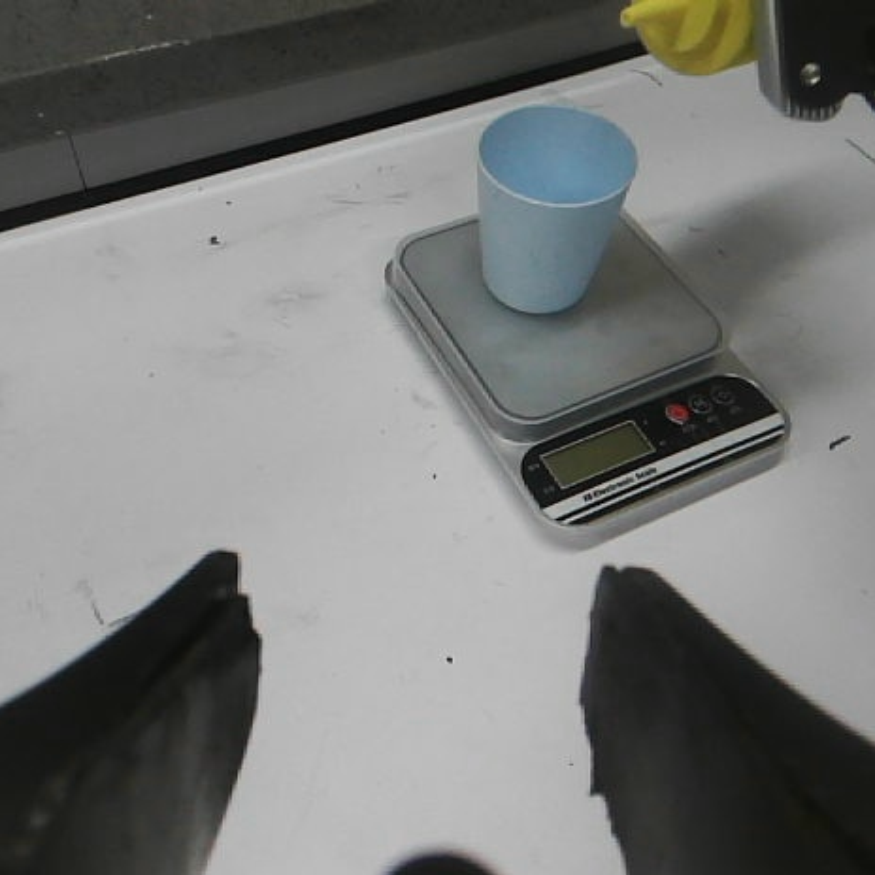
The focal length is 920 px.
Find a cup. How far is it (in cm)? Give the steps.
Pixel: (557, 165)
Edge pixels: (558, 106), (558, 310)
Size in the image = 310 - 106 = 204 px
Actual size: about 10.0 cm
Depth = focal length * actual size / size in the image = 920 * 10.0 / 204 = 45.1 cm
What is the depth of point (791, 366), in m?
0.52
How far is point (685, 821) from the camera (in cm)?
9.0
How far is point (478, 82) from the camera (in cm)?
66.5
